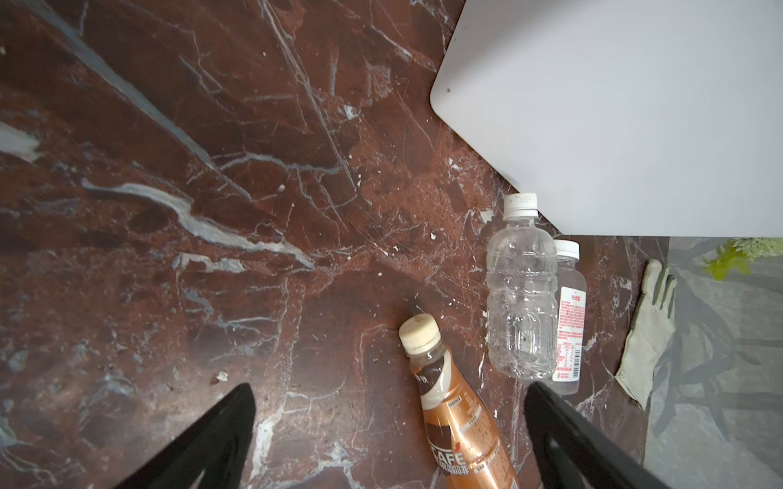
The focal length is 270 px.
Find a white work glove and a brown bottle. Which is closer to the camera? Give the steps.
White work glove: pixel (651, 333), depth ≈ 50.7 cm
Brown bottle: pixel (466, 445), depth ≈ 21.1 cm
Compare the depths: 21.1 < 50.7
Closer: brown bottle
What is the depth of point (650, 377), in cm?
51.1
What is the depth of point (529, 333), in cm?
24.8
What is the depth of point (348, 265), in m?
0.216
